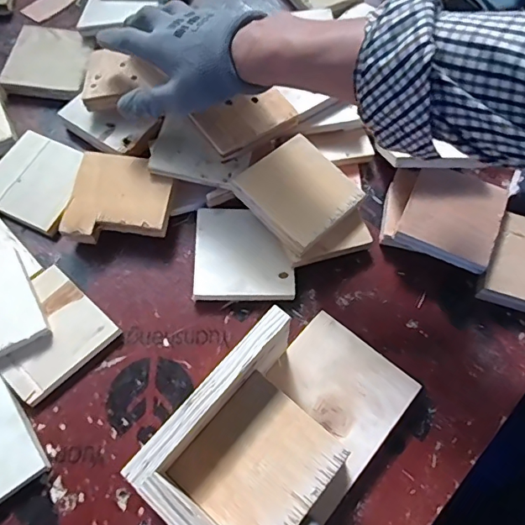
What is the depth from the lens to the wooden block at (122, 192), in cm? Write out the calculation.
Opposite edges: (62, 213), (169, 213)
Physical span across the line of sight: about 10.1 cm
Span in the image = 169 - 62 = 107 px
Focal length: about 480 px
Distance = focal length * physical span / span in the image = 480 * 10.1 / 107 = 45.3 cm
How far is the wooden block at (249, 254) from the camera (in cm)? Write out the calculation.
Opposite edges: (193, 268), (293, 268)
Physical span across the line of sight: about 9.3 cm
Span in the image = 293 - 193 = 100 px
Distance = focal length * physical span / span in the image = 480 * 9.3 / 100 = 44.6 cm
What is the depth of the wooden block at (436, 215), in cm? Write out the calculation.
Opposite edges: (386, 195), (499, 231)
Physical span across the line of sight: about 11.4 cm
Span in the image = sqrt((499 - 386)^2 + (231 - 195)^2) = 119 px
Distance = focal length * physical span / span in the image = 480 * 11.4 / 119 = 46.0 cm
